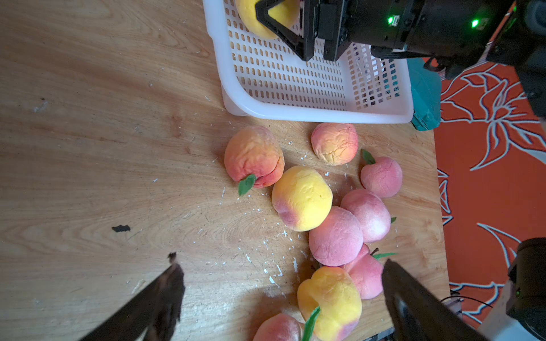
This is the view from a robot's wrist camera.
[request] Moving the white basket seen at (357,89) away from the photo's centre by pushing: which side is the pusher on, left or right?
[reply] Left.
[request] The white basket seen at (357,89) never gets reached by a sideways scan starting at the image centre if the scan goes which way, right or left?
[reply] Left.
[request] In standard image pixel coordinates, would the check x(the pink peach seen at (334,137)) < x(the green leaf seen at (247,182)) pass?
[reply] No.
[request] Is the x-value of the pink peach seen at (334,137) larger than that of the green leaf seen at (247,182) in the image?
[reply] Yes.
